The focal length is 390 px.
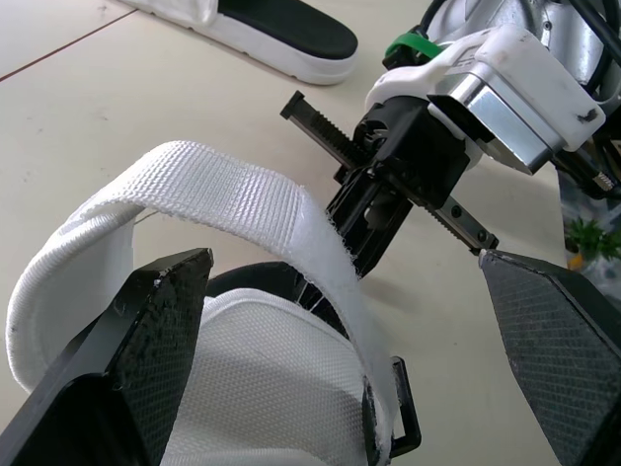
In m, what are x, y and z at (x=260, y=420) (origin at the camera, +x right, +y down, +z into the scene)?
(-0.015, 0.054, 0.112)

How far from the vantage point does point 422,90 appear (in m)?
0.171

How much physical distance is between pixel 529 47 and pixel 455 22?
94mm

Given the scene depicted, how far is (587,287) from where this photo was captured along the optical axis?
0.069 meters

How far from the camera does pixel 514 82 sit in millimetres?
115

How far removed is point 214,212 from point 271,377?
0.069 meters

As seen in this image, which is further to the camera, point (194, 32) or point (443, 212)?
point (194, 32)

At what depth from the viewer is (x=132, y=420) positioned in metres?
0.061

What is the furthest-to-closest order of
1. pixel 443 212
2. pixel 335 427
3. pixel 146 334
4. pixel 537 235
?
pixel 537 235
pixel 443 212
pixel 335 427
pixel 146 334

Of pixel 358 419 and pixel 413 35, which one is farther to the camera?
pixel 413 35

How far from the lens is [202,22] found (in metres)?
0.307

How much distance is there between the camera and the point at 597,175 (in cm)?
13.4

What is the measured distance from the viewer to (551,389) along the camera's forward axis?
0.233ft

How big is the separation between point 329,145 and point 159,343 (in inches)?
5.72

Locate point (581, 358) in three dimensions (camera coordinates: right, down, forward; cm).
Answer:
(4.4, 2.1, 6.3)

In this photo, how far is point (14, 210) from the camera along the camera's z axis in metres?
0.199

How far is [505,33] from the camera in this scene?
0.373 feet

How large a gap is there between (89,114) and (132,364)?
0.240m

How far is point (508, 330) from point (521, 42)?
0.083 meters

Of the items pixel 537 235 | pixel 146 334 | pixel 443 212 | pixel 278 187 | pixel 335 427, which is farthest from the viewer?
pixel 537 235

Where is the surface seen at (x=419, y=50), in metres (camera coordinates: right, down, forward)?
(0.052, -0.088, 0.185)

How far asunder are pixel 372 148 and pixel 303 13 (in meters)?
0.213
